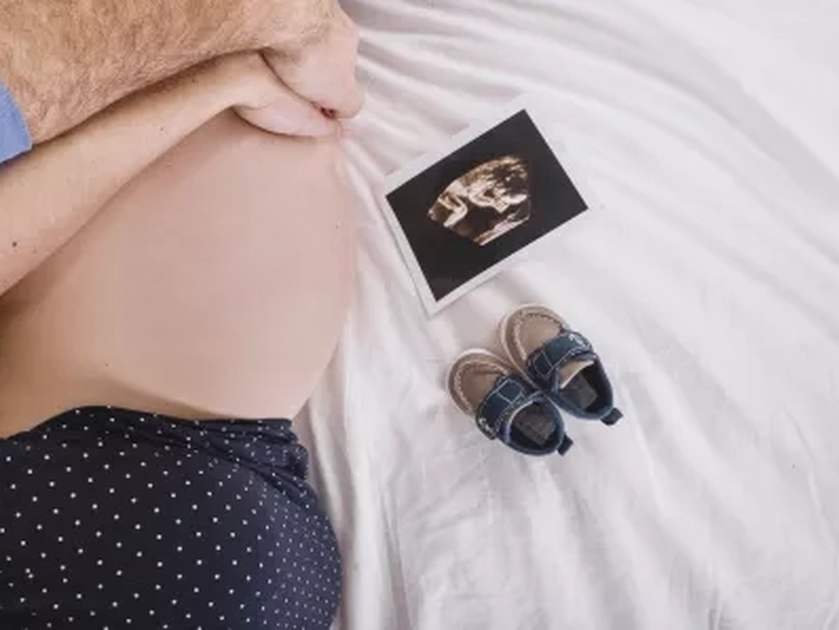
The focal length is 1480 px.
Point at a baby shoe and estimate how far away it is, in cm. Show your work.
Position in the image: (506, 404)
Edge pixels: (455, 362), (567, 451)
Size in the image = √((567 - 455)² + (451 - 362)²) = 143 px
Physical size ≈ 9.3 cm
Depth = focal length × physical size / size in the image = 1480 × 9.3 / 143 = 96.3 cm
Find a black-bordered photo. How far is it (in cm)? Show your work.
Position in the image: (478, 204)
Edge pixels: (406, 261), (550, 146)
Size in the image = √((550 - 406)² + (261 - 146)²) = 184 px
Physical size ≈ 12.6 cm
Depth = focal length × physical size / size in the image = 1480 × 12.6 / 184 = 101.3 cm
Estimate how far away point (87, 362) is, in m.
0.937
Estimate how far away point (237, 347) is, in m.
0.961
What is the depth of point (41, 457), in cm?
89.1
